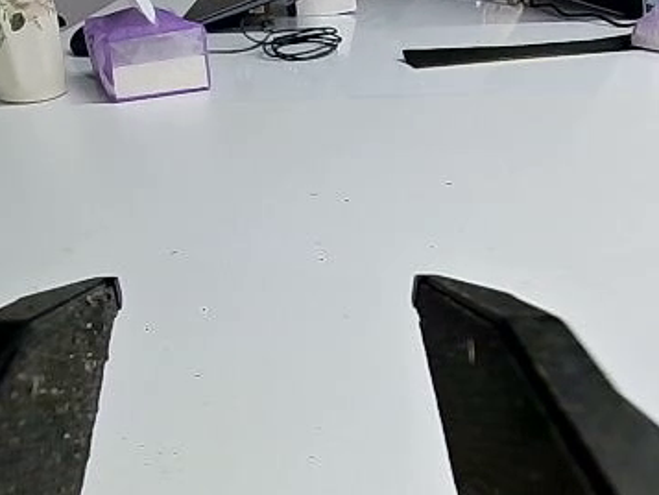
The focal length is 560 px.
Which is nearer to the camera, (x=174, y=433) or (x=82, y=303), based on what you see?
(x=82, y=303)

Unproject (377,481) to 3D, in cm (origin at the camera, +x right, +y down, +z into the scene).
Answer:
(1.5, 7.7, 18.8)

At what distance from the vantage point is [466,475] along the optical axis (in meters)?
0.082

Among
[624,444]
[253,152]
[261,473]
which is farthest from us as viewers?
[253,152]

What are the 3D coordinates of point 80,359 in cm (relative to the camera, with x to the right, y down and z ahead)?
(-3.8, 1.7, 8.0)

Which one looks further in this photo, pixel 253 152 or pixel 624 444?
pixel 253 152

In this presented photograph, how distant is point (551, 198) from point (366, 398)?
0.686 ft

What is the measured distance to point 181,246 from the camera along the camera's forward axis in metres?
0.308

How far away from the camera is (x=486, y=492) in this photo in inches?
2.95

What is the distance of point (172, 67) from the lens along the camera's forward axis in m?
0.507

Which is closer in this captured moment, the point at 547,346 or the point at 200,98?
the point at 547,346

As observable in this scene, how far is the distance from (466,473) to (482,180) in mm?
322

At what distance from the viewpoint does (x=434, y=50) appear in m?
0.663

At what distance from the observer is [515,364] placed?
0.223 ft

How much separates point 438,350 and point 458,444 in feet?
0.049

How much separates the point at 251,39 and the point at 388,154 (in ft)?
1.243

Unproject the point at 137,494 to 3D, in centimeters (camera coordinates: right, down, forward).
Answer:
(-6.2, 8.0, 17.4)

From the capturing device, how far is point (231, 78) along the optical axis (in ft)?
1.913

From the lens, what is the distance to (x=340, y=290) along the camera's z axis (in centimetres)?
27.5

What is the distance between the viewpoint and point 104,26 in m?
0.497

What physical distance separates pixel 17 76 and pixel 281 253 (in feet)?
1.117

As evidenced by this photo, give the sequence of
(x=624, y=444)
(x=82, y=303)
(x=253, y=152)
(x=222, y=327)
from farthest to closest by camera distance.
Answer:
(x=253, y=152)
(x=222, y=327)
(x=82, y=303)
(x=624, y=444)

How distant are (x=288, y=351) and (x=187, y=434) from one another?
5.8 cm
